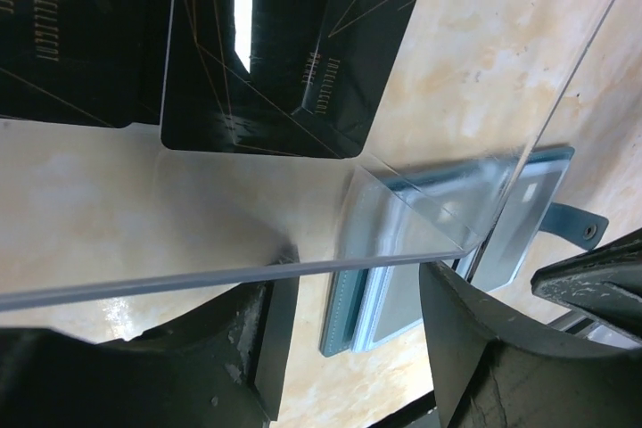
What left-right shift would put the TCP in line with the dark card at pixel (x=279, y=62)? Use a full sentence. The side offset from the fingertips to the dark card at pixel (x=279, y=62) works out to 0.018 metres to the left.
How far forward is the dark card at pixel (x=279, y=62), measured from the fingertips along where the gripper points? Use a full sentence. The gripper's remaining advance to be level with the dark card at pixel (x=279, y=62) is 0.005 metres.
